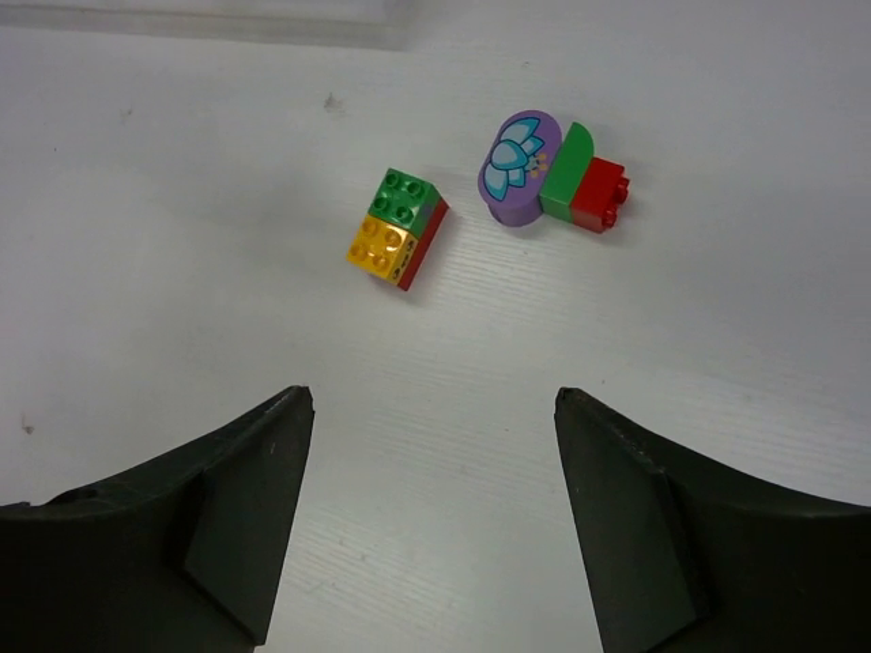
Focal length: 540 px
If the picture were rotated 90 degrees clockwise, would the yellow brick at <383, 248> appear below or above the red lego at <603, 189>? above
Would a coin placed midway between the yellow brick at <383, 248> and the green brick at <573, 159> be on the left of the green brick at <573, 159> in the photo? yes
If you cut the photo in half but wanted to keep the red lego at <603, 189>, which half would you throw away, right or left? left
